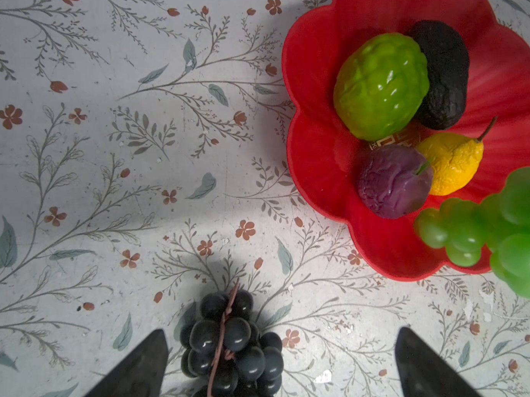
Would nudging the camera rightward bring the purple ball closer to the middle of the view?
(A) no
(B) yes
(B) yes

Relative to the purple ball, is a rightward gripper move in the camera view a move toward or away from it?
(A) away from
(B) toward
(B) toward

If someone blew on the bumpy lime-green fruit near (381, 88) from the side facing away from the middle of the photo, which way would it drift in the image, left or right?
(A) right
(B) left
(B) left

